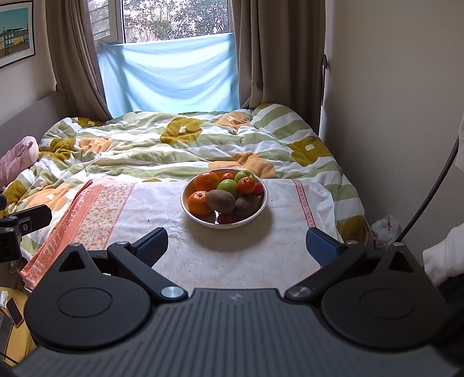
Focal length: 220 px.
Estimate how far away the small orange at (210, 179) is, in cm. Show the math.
Actual span ≈ 5.9 cm
Endpoints: (195, 183), (219, 178)
Span in the image = √((219 - 195)² + (183 - 178)²) = 25 px
Distance from the camera = focal length · actual span / span in the image = 220 · 5.9 / 25 = 51.9 cm
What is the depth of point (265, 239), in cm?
43.2
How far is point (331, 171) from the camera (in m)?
0.822
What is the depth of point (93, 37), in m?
1.272
